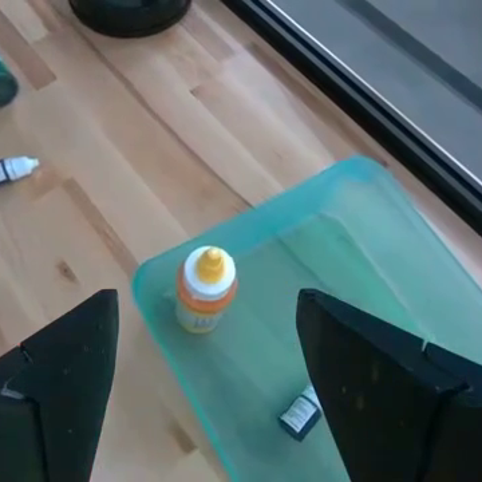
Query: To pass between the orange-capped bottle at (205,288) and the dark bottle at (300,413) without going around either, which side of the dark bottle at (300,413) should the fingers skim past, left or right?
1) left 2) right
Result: 1
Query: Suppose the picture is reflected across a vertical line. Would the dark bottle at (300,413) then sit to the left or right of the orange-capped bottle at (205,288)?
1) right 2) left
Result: 2
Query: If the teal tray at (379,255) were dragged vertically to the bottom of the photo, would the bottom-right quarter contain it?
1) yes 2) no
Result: 1
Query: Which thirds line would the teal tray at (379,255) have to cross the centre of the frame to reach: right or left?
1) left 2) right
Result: 1
